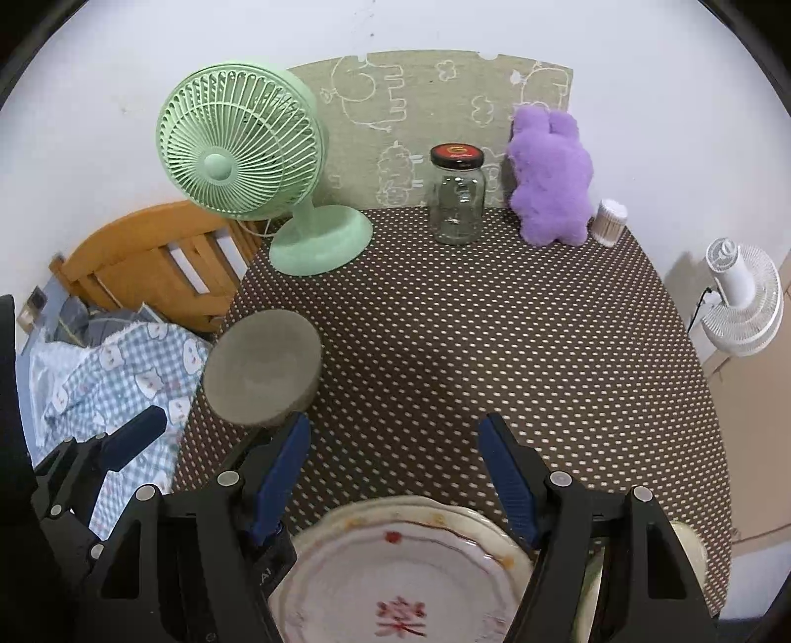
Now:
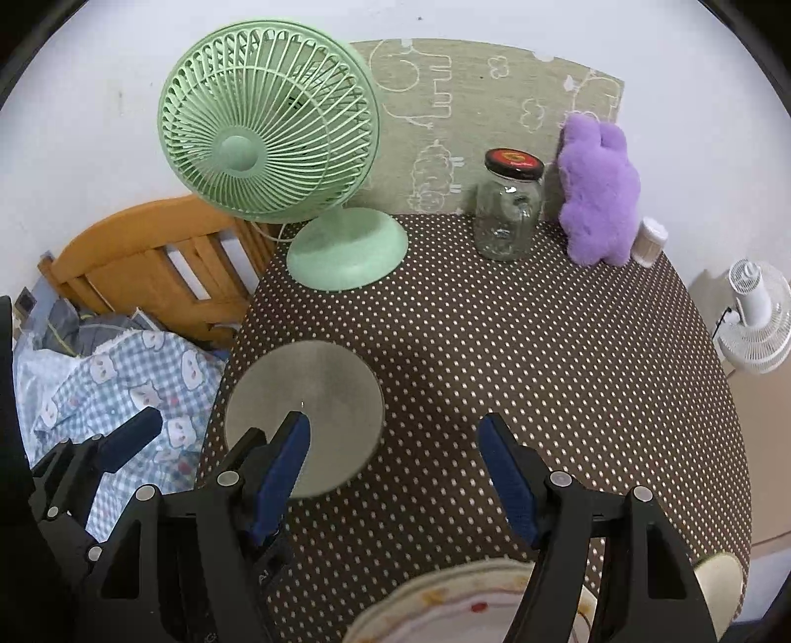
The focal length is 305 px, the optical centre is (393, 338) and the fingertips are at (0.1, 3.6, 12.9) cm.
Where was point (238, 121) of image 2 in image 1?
[215, 143]
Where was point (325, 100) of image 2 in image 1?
[276, 122]
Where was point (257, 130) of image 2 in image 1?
[229, 149]
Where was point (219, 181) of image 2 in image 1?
[205, 189]
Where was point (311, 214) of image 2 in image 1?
[280, 212]
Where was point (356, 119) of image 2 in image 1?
[303, 134]
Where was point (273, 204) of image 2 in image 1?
[247, 204]
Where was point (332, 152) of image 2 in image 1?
[286, 162]
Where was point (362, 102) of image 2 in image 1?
[305, 121]
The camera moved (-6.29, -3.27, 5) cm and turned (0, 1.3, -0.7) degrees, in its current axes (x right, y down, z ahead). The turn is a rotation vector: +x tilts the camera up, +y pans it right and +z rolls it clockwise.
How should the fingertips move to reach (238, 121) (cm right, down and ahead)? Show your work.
Same point in image 1: (215, 143)
Lens distortion: too large to triangulate
Depth by eye: about 16.3 cm
Right of the camera: about -11.6 cm
Down from the camera: about -16.2 cm
Offset = (right, down, depth) - fingertips = (-11.6, -16.2, 16.3) - (0.1, 3.6, 12.9) = (-11.7, -19.8, 3.4) cm
Between the fingers? no
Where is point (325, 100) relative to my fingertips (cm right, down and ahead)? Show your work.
Same point in image 1: (276, 122)
Lens distortion: too large to triangulate
Depth by eye: about 16.1 cm
Right of the camera: about -4.7 cm
Down from the camera: about -16.6 cm
Offset = (right, down, depth) - fingertips = (-4.7, -16.6, 16.1) - (0.1, 3.6, 12.9) = (-4.8, -20.2, 3.2) cm
Between the fingers? no
